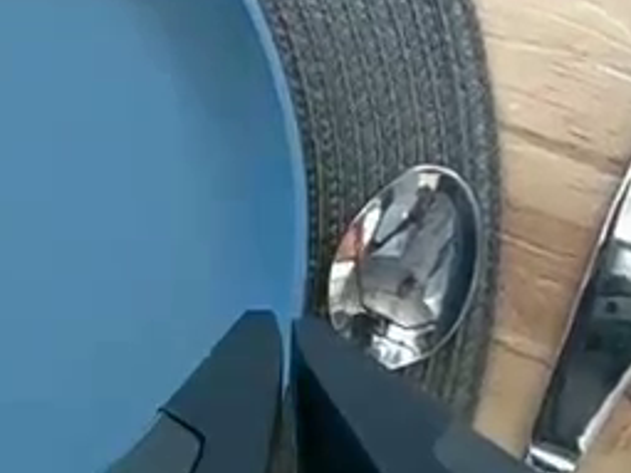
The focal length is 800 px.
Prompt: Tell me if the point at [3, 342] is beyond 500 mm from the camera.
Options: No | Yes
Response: No

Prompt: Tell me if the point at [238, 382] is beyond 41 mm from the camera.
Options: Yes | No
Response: Yes

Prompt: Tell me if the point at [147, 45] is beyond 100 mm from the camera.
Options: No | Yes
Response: Yes

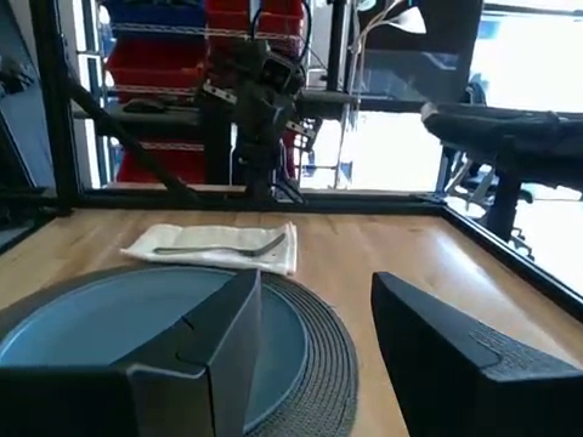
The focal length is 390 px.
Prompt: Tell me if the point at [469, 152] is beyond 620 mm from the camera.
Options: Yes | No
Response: Yes

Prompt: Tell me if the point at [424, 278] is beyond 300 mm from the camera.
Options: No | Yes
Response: Yes

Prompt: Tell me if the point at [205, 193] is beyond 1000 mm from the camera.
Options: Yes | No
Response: No

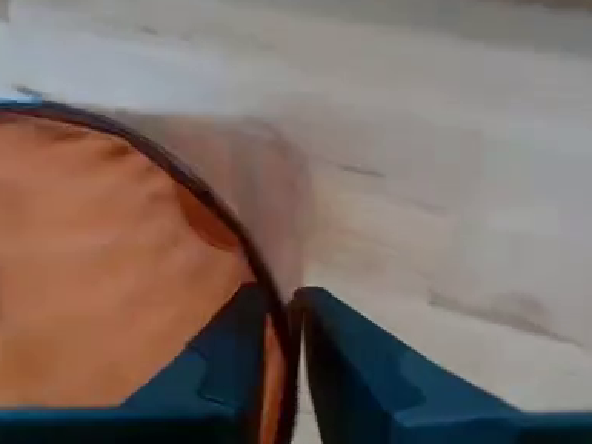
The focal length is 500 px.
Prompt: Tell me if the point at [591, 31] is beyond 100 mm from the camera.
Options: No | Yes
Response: Yes

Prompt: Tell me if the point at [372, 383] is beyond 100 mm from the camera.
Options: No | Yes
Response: No

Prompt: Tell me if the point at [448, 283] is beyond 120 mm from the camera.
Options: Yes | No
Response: Yes

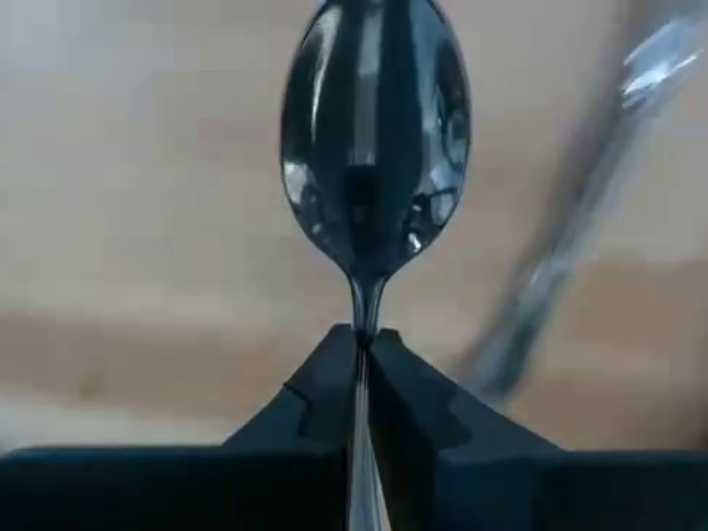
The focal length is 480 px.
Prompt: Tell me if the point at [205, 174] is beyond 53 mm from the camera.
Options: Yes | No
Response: Yes

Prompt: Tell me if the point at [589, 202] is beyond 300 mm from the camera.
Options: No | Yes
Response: No

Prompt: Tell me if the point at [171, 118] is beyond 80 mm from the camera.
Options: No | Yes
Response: Yes

